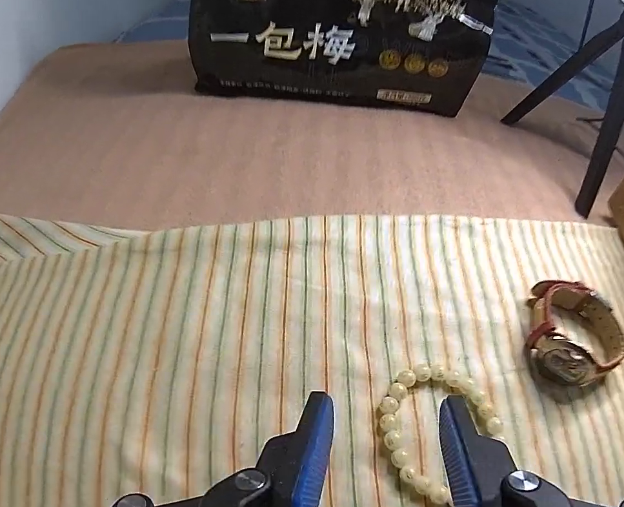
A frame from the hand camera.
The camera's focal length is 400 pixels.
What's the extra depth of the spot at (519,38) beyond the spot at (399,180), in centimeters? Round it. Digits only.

42

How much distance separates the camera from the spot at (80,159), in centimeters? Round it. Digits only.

24

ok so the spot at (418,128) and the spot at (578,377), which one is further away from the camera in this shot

spot at (418,128)

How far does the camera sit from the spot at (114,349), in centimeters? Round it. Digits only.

15

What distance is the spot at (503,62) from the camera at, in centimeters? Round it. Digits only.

50

